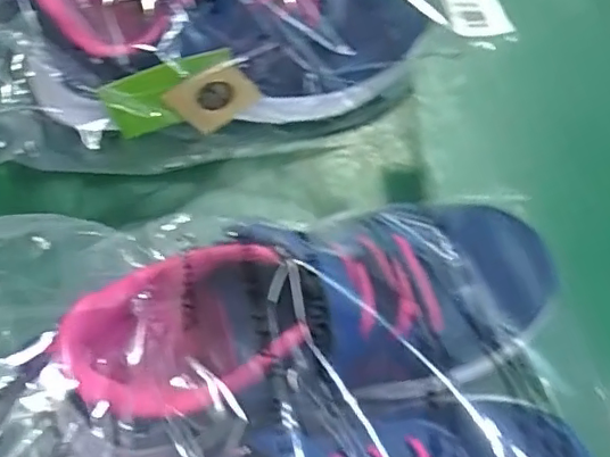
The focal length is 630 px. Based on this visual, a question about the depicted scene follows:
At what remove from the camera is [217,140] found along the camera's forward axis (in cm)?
38.8

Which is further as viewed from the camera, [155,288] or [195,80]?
[195,80]

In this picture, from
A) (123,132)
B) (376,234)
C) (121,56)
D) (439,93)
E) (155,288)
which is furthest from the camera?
(439,93)

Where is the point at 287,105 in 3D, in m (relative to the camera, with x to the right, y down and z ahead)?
(-0.011, -0.076, 0.384)

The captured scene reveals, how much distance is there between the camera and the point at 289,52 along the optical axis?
35.9cm

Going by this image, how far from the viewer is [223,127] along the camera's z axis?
38.9cm

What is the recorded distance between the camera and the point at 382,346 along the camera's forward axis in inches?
10.73

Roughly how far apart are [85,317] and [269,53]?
183mm

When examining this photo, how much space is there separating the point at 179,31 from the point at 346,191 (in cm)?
13.5

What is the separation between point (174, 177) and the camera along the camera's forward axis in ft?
1.22

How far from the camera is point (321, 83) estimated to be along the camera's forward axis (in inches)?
14.83

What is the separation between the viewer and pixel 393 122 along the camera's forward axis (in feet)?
1.30

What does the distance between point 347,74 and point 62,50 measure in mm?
165

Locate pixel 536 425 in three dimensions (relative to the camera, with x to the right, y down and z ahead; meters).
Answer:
(0.079, 0.067, 0.232)

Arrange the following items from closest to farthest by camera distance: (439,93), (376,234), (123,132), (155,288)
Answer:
(155,288), (376,234), (123,132), (439,93)

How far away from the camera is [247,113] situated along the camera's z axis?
38.3cm

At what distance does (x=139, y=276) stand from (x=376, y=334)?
4.08 inches

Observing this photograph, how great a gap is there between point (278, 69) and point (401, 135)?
8.8 cm

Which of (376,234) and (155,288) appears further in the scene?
(376,234)

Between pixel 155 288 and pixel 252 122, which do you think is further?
pixel 252 122

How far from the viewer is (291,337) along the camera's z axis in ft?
0.81

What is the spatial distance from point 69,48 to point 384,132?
0.19 meters

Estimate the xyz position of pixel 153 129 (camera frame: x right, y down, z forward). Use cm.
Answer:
(-9.2, -6.1, 37.5)
